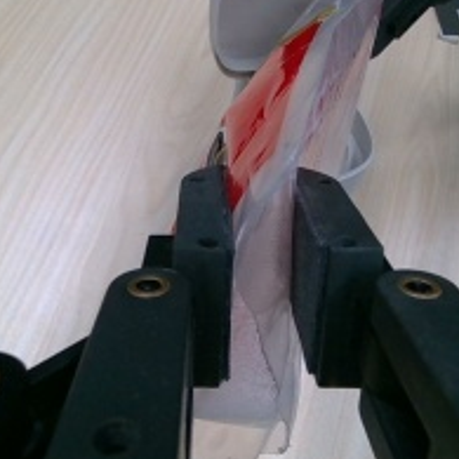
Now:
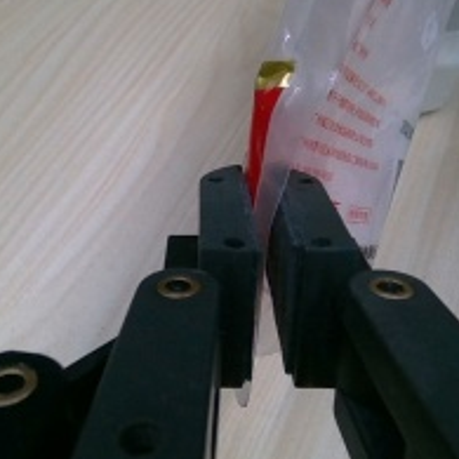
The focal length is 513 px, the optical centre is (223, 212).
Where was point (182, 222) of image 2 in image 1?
hidden
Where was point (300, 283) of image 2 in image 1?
on the gripper
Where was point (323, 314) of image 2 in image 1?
on the gripper
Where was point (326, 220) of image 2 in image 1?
on the gripper
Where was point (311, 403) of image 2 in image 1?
out of view
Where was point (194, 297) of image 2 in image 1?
on the gripper
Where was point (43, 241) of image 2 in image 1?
out of view
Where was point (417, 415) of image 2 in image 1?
on the gripper
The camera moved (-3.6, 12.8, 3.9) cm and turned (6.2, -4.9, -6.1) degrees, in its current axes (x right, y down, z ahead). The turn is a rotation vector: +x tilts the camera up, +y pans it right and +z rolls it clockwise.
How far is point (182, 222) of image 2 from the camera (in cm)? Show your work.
Match in image 1: hidden, so can't triangulate
Depth by eye ~ 26.9 cm
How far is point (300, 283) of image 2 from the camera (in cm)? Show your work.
Match in image 1: it moves with the camera, so can't triangulate
Depth by eye ~ 8.5 cm
